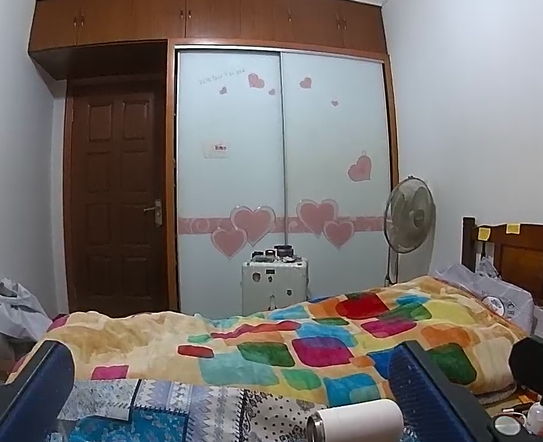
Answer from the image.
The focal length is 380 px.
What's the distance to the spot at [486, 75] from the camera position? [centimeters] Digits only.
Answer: 158
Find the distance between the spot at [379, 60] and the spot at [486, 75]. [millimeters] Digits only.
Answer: 1098
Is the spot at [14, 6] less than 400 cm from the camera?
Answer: Yes.
